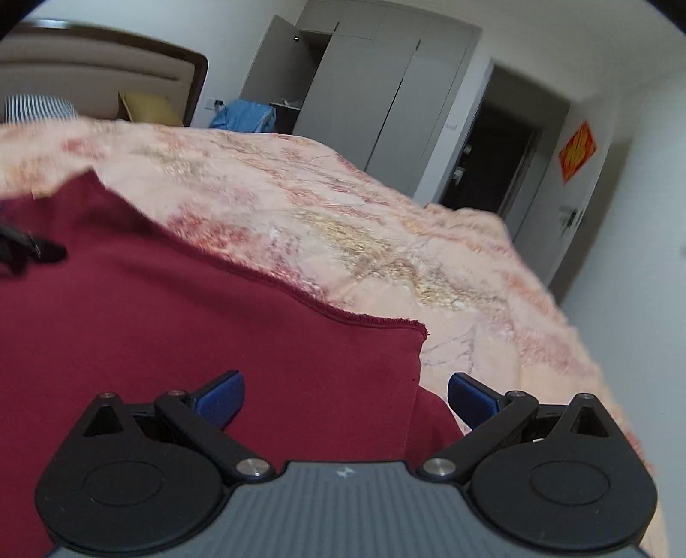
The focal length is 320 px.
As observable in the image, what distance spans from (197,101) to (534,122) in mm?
3613

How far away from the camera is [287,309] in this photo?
21.2 cm

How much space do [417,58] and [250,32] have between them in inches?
59.72

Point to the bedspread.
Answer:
(407, 241)

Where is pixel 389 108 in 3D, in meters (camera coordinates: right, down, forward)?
(0.382, -1.640, 2.421)

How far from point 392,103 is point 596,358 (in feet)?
8.186

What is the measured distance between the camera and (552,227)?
187.0cm

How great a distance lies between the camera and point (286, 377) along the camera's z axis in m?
0.171

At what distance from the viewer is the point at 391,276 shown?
1.276 ft

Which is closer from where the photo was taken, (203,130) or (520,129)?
(203,130)

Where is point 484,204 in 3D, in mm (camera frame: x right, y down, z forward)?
(1852, -1244, 3874)

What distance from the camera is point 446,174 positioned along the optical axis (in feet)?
8.239

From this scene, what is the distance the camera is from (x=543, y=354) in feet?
1.036

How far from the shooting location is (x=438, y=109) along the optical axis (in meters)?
2.312

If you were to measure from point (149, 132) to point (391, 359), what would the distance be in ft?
3.587

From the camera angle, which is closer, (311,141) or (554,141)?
(311,141)

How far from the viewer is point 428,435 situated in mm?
158

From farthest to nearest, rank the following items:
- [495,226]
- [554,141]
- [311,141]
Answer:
1. [554,141]
2. [311,141]
3. [495,226]
